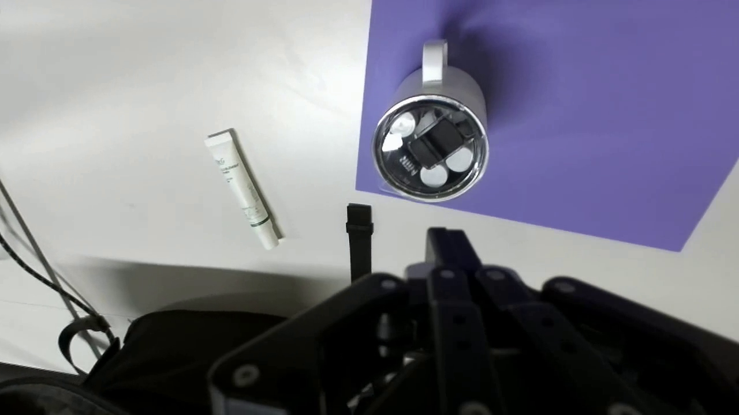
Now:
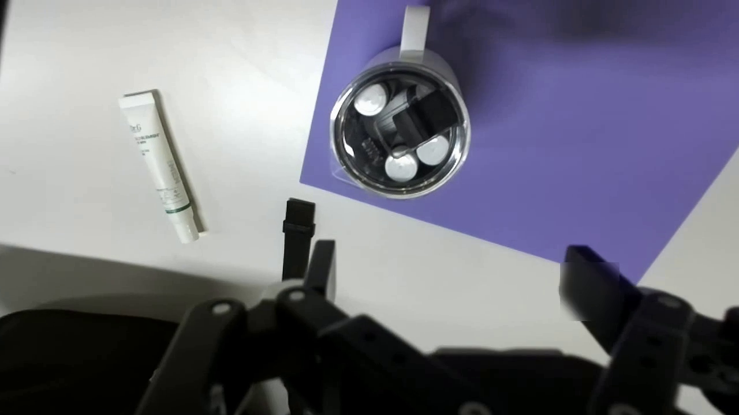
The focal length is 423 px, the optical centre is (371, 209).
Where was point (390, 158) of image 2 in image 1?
[424, 169]
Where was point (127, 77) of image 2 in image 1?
[208, 121]
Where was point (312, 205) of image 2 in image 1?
[368, 207]
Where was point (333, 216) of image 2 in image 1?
[388, 215]
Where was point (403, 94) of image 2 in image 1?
[429, 117]
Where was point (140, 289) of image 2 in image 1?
[237, 289]
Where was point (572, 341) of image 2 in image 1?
hidden
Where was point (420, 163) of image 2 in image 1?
[450, 171]
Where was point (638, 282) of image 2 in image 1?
[681, 248]
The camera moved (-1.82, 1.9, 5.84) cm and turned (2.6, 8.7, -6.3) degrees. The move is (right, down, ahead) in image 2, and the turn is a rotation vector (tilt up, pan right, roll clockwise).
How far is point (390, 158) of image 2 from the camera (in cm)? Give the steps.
In image 1: (424, 169)
Lens distortion: small
Corrected for the turn = (424, 169) rotated by (-2.6, -8.7, 6.3) degrees = (363, 191)
Shift in y = 191 − 158 = 33 px
Pixels from centre = 191 − 209 = -18 px
Depth = (focal length × move down − pixels from centre × move ahead) / shift = (423 × 1.9 − (-18) × 5.84) / 33 = (803.7 − (-105.12)) / 33 = 908.82 / 33 = 27.5 cm
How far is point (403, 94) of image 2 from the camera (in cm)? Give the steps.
In image 1: (429, 117)
Lens distortion: small
Corrected for the turn = (429, 117) rotated by (-2.6, -8.7, 6.3) degrees = (373, 141)
Shift in y = 141 − 94 = 47 px
Pixels from centre = 141 − 209 = -68 px
Depth = (focal length × move down − pixels from centre × move ahead) / shift = (423 × 1.9 − (-68) × 5.84) / 47 = (803.7 − (-397.12)) / 47 = 1200.82 / 47 = 25.5 cm
